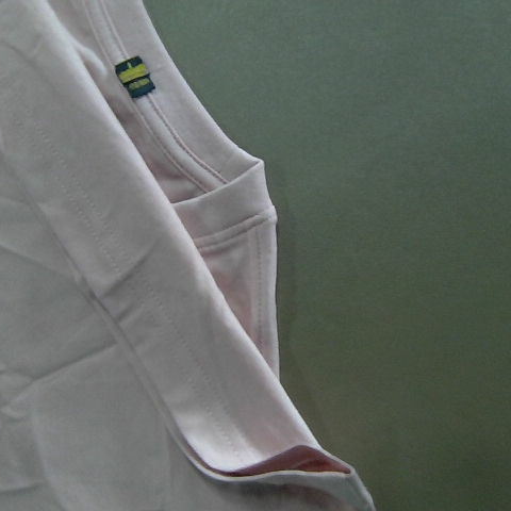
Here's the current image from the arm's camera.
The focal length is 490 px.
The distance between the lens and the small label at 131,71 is 21cm.
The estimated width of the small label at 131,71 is 1cm.
